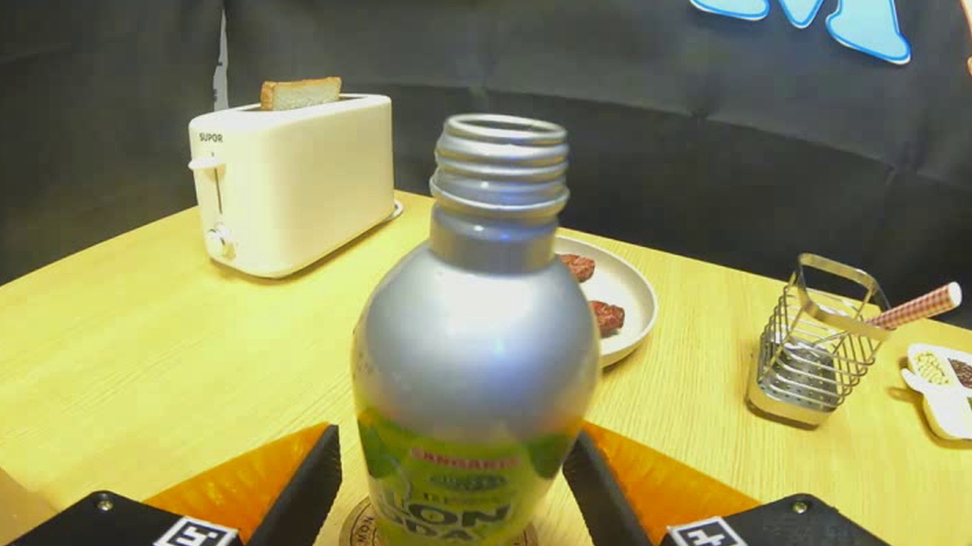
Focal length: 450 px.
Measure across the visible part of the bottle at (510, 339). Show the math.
Physical size ≈ 5.5 cm
Edge pixels: (353, 354), (597, 332)
Size in the image = sqrt((597 - 353)^2 + (354 - 332)^2) = 245 px
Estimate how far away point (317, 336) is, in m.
0.314
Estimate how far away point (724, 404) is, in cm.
24.3
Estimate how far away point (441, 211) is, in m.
0.089
